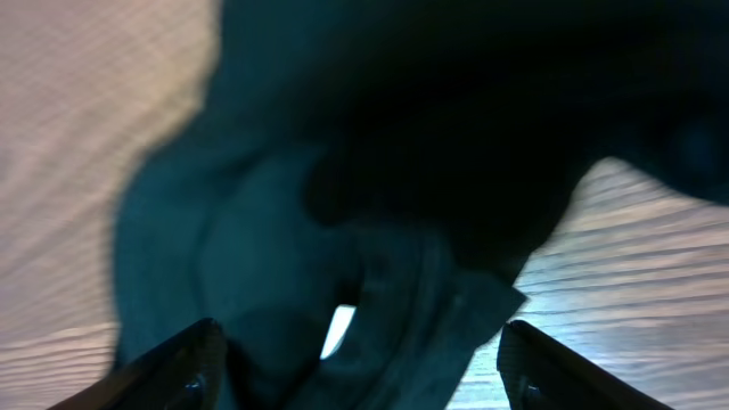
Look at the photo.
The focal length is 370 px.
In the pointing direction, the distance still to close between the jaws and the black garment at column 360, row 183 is 8.4 cm.
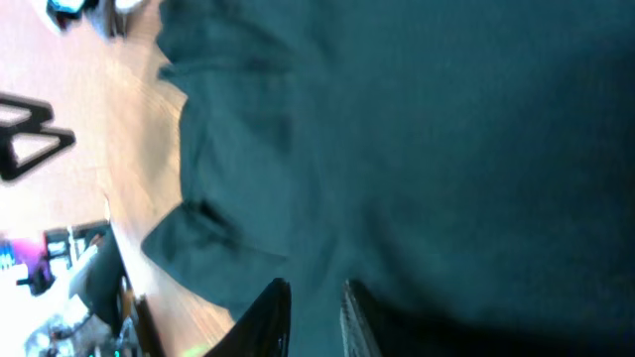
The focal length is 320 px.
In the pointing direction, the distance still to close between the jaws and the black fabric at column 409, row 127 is 5.0 cm.
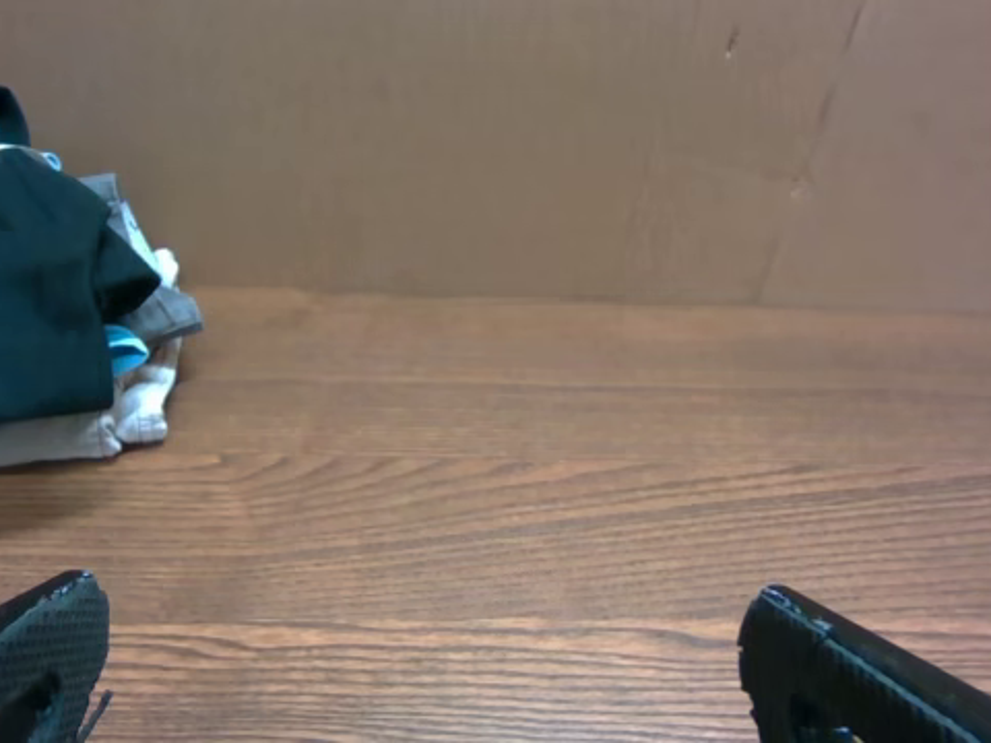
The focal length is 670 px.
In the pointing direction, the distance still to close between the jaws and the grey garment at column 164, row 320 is 30.3 cm.
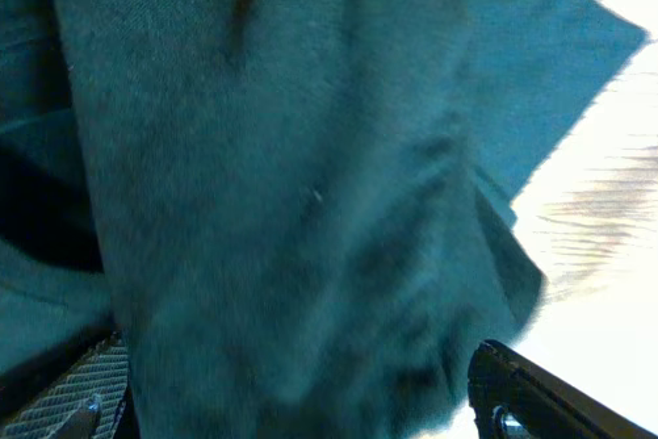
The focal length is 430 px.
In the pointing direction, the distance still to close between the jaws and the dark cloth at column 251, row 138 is 2.4 cm.
